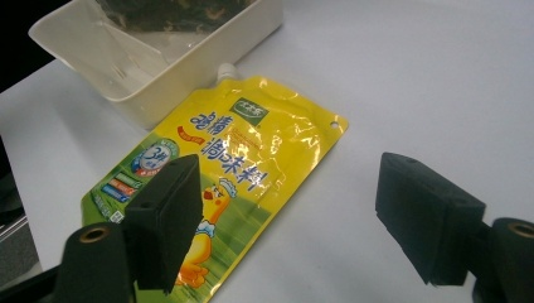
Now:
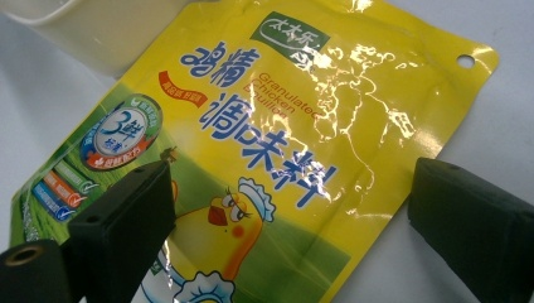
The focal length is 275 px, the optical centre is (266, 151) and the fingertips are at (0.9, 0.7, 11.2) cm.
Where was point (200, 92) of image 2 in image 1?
[201, 137]
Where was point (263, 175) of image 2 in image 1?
[231, 176]
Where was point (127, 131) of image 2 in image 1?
[159, 157]
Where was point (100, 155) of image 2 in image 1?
[143, 170]
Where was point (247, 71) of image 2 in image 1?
[226, 127]
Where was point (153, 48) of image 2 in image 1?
[173, 113]
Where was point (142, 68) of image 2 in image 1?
[168, 124]
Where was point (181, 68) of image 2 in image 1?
[190, 125]
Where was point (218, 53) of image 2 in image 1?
[211, 117]
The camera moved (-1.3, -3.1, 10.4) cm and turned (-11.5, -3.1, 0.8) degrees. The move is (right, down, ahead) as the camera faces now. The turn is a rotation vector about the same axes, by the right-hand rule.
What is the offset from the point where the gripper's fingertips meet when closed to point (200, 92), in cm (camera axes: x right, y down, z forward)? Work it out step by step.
Match in image 1: (201, 137)
Lens distortion: small
Corrected for the turn = (201, 137) rotated by (11.5, 3.1, -0.8) degrees = (214, 82)
Parallax in x = 214 - 200 = 14 px
Pixels from centre = 214 - 266 = -52 px
Depth = (focal length × move right - pixels from centre × move ahead) / parallax = (275 × (-1.3) - (-52) × 10.4) / 14 = (-357.5 - (-540.8)) / 14 = 183.3 / 14 = 13.1 cm
Right of the camera = (x - centre x) × depth / focal length = (200 - 266) × 13.1 / 275 = -3.1 cm
Down from the camera = (y - centre y) × depth / focal length = (92 - 151) × 13.1 / 275 = -2.8 cm
From the fingertips = (right, down, depth) - fingertips = (-3.1, -2.8, 13.1) - (0.9, 0.7, 11.2) = (-4.0, -3.5, 1.9) cm
Between the fingers? no
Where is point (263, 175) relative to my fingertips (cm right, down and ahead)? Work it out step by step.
Match in image 1: (231, 176)
Lens distortion: small
Corrected for the turn = (231, 176) rotated by (11.5, 3.1, -0.8) degrees = (246, 121)
Parallax in y = 121 - 175 = -54 px
Pixels from centre = 121 - 151 = -30 px
Depth = (focal length × move down - pixels from centre × move ahead) / parallax = (275 × (-3.1) - (-30) × 10.4) / (-54) = (-852.5 - (-312)) / (-54) = -540.5 / (-54) = 10.0 cm
Right of the camera = (x - centre x) × depth / focal length = (263 - 266) × 10.0 / 275 = -0.1 cm
Down from the camera = (y - centre y) × depth / focal length = (175 - 151) × 10.0 / 275 = 0.9 cm
From the fingertips = (right, down, depth) - fingertips = (-0.1, 0.9, 10.0) - (0.9, 0.7, 11.2) = (-1.0, 0.2, -1.2) cm
Between the fingers? yes
